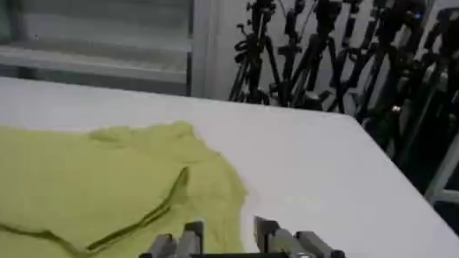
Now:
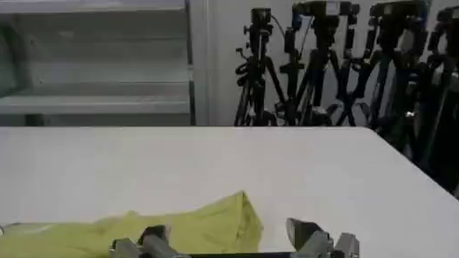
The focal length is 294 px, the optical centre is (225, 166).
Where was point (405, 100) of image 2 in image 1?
[396, 94]
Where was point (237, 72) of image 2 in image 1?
[236, 48]
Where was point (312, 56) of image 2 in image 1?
[311, 41]
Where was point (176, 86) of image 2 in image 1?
[174, 54]
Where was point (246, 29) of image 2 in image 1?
[249, 6]
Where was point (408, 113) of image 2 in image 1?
[394, 107]
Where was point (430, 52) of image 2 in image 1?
[425, 50]
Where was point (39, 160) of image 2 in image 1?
[37, 112]
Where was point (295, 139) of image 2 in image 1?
[282, 119]
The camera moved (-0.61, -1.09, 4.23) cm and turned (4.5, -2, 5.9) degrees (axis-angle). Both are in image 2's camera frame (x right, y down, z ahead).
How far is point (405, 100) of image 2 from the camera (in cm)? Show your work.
In image 1: (396, 94)
Lens distortion: small
Without the rotation = (396, 94) rotated by (-4.5, 2, -5.9) degrees = (399, 99)
Shift in x = 399 - 405 = -6 px, too small to triangulate
Estimated depth: about 113.0 cm
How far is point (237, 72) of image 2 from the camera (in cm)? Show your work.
In image 1: (236, 48)
Lens distortion: small
Without the rotation = (236, 48) rotated by (-4.5, 2, -5.9) degrees = (235, 73)
Shift in x = 235 - 237 = -2 px, too small to triangulate
Estimated depth: about 134.9 cm
